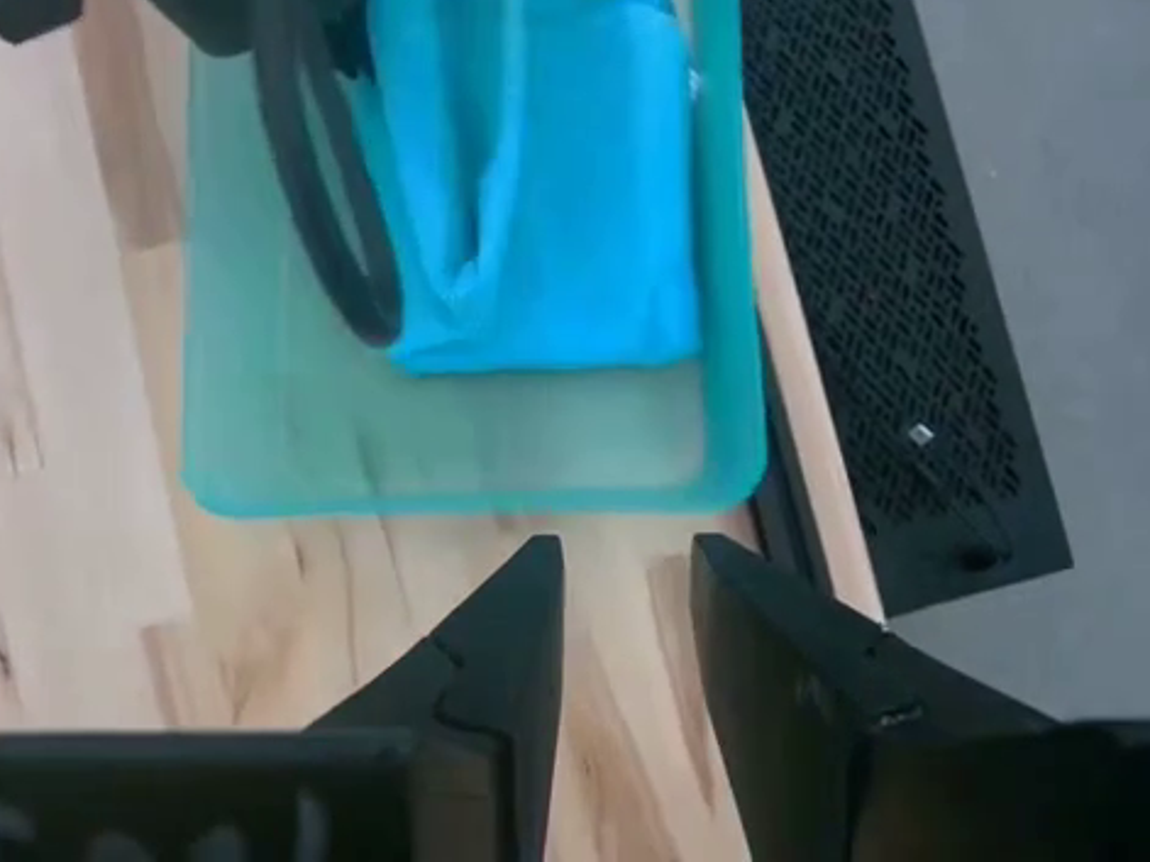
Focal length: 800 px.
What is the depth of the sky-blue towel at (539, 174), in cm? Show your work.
Actual size ≈ 12.3 cm
Opposite edges: (377, 180), (690, 170)
Size in pixels = √((690 - 377)² + (180 - 170)²) = 313 px
Depth = focal length · actual size / size in pixels = 800 · 12.3 / 313 = 31.4 cm
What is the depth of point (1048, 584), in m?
1.154
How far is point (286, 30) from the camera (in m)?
0.216
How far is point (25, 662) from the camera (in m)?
0.303
